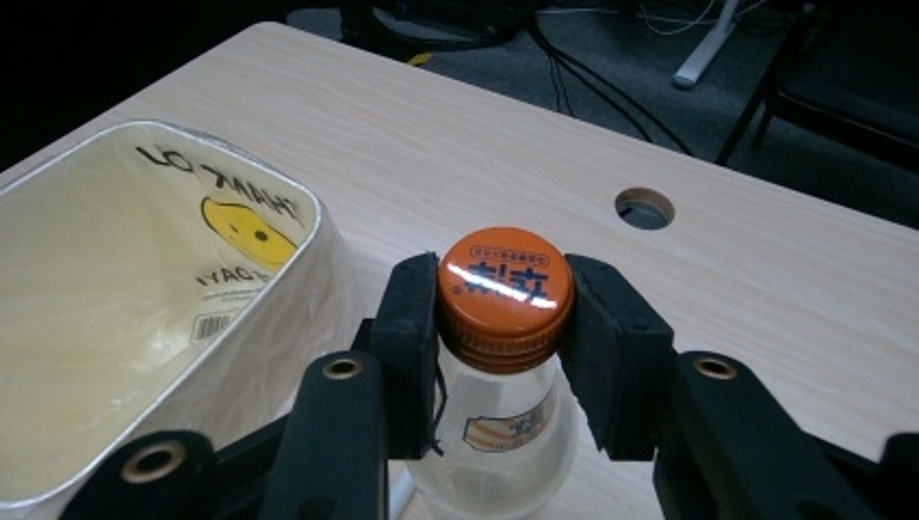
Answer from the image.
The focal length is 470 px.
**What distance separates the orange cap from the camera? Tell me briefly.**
Maybe 90 millimeters.

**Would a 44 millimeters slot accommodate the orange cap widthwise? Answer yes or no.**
yes

